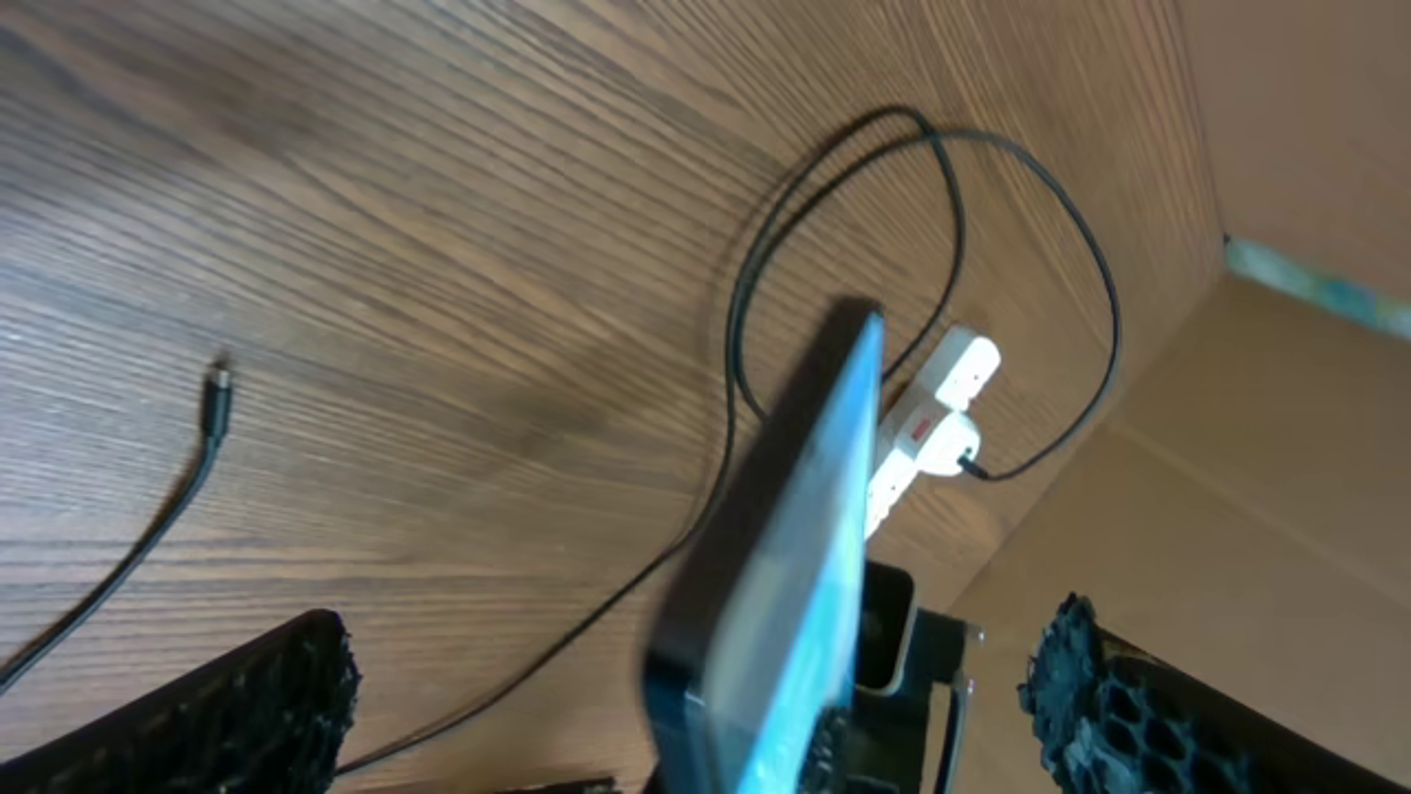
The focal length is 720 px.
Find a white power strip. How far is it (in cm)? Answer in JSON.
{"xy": [929, 433], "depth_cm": 52.3}
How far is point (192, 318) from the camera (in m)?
0.260
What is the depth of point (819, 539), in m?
0.104
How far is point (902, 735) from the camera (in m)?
0.230
